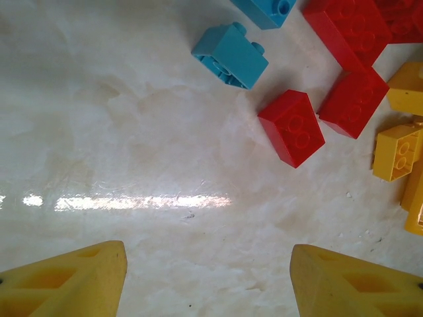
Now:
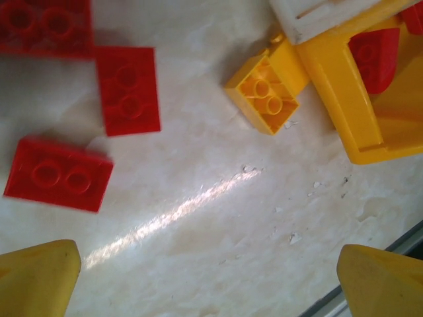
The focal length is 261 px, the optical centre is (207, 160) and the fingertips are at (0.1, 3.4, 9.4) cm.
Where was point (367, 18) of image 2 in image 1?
out of view
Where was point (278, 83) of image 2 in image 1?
[412, 151]
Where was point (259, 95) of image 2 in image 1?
[400, 152]
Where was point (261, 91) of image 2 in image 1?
[402, 150]
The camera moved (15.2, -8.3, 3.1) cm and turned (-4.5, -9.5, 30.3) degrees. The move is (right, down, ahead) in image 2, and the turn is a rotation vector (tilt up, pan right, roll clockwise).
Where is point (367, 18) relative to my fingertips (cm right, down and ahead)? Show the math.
Match in image 1: out of view, so can't triangulate
Depth by eye ≈ 15.6 cm
Right of the camera ≈ 9.8 cm
Down from the camera ≈ -8.6 cm
Offset = (right, down, depth) - fingertips = (9.8, -8.6, 15.6) - (0.1, 3.4, 9.4) = (9.7, -12.0, 6.2) cm
Would closing now pinch that exact spot? no
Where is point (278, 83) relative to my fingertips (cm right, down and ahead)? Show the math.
Match in image 1: (412, 151)
Lens distortion: small
Without the rotation = (412, 151) rotated by (4.5, 9.5, -30.3) degrees = (451, -6)
Shift in x = 451 - 278 = 173 px
Pixels from centre = 451 - 207 = 244 px
Depth = (focal length · move right - pixels from centre · move ahead) / shift = (261 · 15.2 - 244 · 3.1) / 173 = (3967.2 - 756.4) / 173 = 3210.8 / 173 = 18.6 cm
Right of the camera = (x - centre x) · depth / focal length = (278 - 207) · 18.6 / 261 = 5.1 cm
Down from the camera = (y - centre y) · depth / focal length = (83 - 160) · 18.6 / 261 = -5.5 cm
Offset = (right, down, depth) - fingertips = (5.1, -5.5, 18.6) - (0.1, 3.4, 9.4) = (5.0, -8.9, 9.2) cm
Would closing now pinch that exact spot? no
